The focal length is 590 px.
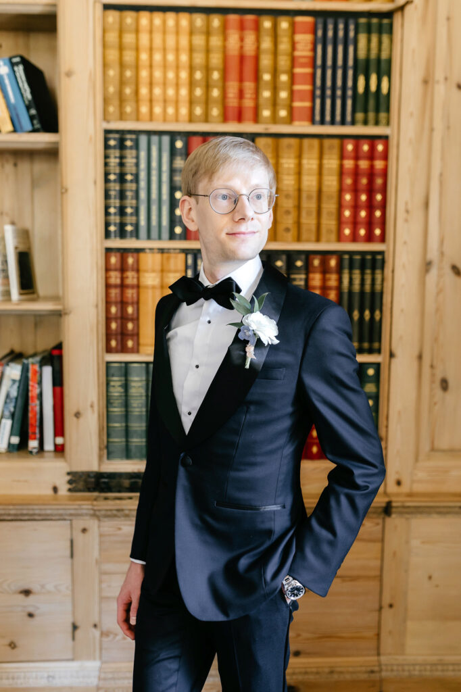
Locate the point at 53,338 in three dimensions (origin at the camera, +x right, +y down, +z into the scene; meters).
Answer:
(-0.67, -0.03, 2.24)

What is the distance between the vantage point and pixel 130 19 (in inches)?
73.2

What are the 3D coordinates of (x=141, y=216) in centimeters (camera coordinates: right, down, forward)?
(-29, -42, 194)

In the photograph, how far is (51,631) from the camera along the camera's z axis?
2004 millimetres

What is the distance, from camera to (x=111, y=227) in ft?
6.37

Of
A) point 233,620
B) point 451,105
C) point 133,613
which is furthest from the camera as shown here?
point 451,105

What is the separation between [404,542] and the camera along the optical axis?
2021mm

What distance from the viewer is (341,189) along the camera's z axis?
1.96 m

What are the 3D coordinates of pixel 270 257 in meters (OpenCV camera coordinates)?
(0.13, -0.29, 1.96)

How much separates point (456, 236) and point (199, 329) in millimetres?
1119

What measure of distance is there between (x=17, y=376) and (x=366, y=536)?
4.28ft

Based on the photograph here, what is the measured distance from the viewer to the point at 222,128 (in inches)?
74.9

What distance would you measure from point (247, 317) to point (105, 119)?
113cm

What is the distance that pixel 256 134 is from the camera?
1.95 m

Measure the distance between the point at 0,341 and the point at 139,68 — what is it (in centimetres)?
109

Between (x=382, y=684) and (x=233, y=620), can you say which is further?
(x=382, y=684)

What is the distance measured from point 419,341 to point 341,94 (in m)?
0.85

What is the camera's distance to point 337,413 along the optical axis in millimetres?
1135

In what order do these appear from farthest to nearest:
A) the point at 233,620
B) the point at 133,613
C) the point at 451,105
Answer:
the point at 451,105 → the point at 133,613 → the point at 233,620

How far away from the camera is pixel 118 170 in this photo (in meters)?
1.92

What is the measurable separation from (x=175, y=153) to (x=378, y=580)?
159 centimetres

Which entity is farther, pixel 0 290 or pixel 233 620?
pixel 0 290
